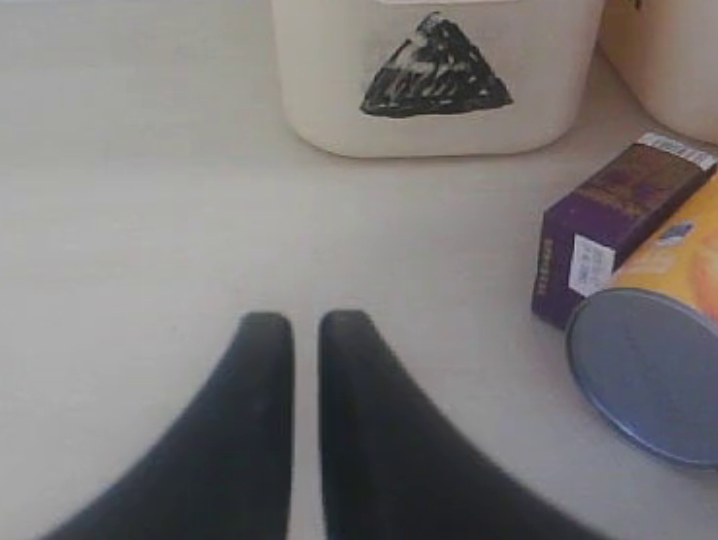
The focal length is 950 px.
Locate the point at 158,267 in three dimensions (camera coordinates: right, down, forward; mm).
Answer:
(-90, -1, 426)

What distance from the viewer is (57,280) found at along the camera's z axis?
41.8 centimetres

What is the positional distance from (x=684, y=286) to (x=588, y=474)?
2.91 inches

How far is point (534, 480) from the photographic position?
0.34m

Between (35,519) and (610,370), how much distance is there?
20.3 centimetres

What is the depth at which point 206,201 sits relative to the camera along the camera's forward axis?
0.47 meters

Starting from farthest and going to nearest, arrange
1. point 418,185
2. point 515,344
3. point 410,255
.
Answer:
point 418,185, point 410,255, point 515,344

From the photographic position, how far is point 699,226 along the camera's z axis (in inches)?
13.57

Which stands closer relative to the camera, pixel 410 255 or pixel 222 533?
pixel 222 533

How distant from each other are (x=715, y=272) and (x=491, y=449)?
9.8 centimetres

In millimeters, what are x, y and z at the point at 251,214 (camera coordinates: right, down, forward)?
(-52, -26, 457)

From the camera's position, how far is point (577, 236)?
0.37 meters

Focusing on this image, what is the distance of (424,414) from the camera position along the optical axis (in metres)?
0.09

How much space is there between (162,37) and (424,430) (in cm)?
55.9

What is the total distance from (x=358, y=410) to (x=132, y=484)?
23 millimetres

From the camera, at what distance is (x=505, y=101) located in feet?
1.53

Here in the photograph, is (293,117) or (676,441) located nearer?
(676,441)

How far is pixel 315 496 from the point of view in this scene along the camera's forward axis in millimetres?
110

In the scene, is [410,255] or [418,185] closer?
[410,255]

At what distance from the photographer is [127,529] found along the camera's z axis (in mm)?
69

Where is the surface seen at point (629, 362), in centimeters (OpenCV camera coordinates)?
(9.3, 3.1, 34.2)

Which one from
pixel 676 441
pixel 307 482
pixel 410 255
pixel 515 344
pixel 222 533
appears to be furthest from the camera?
pixel 410 255

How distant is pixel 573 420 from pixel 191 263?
17.6 centimetres
